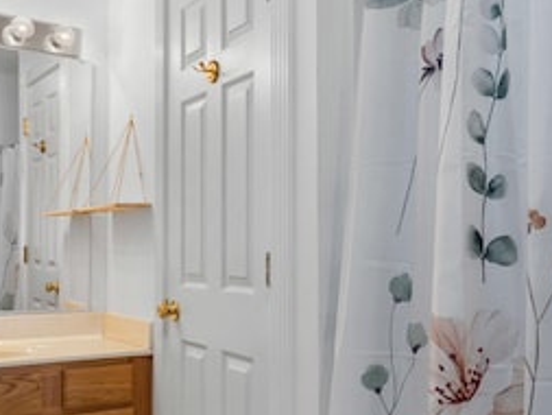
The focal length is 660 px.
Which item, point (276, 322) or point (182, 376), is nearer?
point (276, 322)

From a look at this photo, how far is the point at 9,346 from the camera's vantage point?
2.61 m

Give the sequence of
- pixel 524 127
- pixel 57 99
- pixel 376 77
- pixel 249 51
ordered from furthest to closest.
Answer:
pixel 57 99 > pixel 249 51 > pixel 376 77 > pixel 524 127

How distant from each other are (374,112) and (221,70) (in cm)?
74

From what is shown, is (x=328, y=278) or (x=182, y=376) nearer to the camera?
(x=328, y=278)

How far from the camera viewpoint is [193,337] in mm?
2215

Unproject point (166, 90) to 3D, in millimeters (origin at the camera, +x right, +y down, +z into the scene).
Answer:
(-374, -405, 2415)

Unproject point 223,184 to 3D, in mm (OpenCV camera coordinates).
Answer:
(-153, -66, 2070)

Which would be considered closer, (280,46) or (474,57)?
(474,57)

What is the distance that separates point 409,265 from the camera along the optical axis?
1.46 m

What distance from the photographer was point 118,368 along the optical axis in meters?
2.42

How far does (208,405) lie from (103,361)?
0.49 metres

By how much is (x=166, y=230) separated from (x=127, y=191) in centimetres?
42

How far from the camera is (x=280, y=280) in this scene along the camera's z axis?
5.70ft

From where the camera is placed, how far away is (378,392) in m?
1.43

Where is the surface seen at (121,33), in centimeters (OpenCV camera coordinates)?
(-63, -71, 287)

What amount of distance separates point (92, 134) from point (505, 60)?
2.05m

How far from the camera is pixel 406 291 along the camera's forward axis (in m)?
1.46

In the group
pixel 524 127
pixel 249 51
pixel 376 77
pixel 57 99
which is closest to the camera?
pixel 524 127

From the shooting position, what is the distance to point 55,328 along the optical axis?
2826mm

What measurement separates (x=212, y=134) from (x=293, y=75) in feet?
1.59

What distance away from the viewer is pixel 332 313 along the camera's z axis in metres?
1.64

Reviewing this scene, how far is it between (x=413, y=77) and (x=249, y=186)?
24.5 inches
